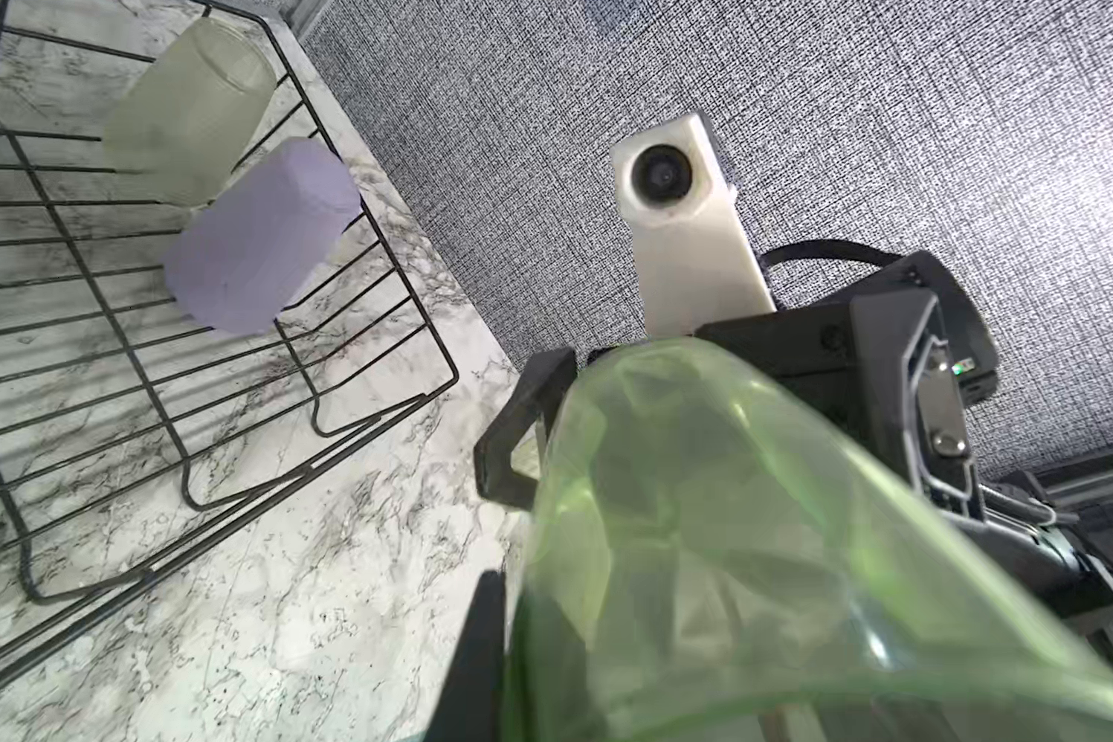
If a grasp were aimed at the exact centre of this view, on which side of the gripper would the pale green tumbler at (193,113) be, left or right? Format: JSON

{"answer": "left"}

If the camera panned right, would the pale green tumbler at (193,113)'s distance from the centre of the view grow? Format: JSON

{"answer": "yes"}

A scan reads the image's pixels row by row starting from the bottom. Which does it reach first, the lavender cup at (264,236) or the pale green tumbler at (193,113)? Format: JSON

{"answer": "the lavender cup"}

